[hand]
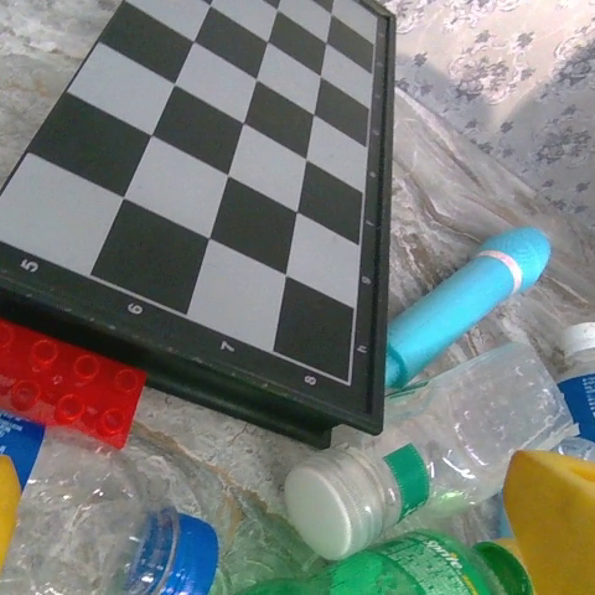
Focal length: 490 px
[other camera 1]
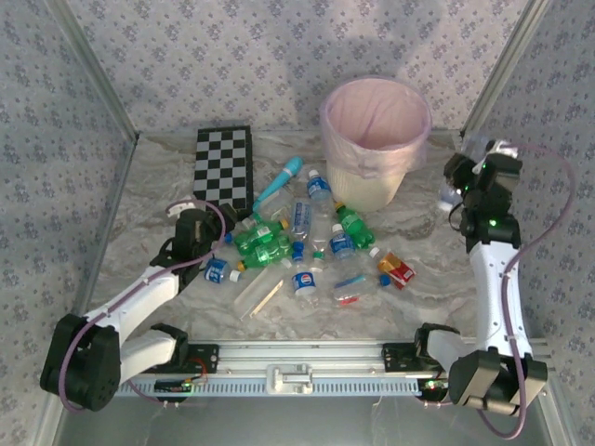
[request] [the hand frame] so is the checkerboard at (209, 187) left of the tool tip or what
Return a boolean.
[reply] true
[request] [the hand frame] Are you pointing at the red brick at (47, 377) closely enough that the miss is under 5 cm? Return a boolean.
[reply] false
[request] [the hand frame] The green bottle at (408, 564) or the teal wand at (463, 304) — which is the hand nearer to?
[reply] the green bottle
